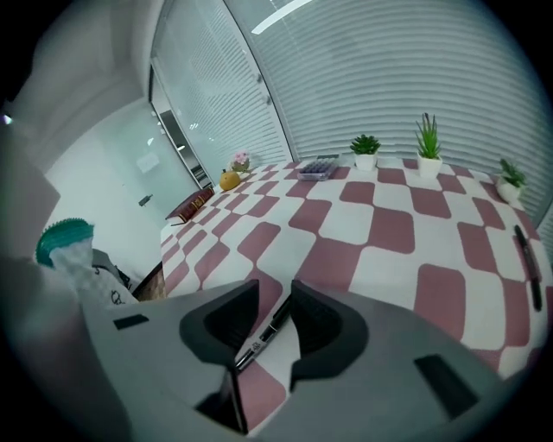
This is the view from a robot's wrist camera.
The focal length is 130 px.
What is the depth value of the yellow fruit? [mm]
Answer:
Approximately 520 millimeters.
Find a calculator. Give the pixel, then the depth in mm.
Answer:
Can't see any calculator.
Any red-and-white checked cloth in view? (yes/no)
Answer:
Yes.
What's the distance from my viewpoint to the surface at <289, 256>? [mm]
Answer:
Approximately 182 millimeters.
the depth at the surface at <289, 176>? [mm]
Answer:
Approximately 413 millimeters.
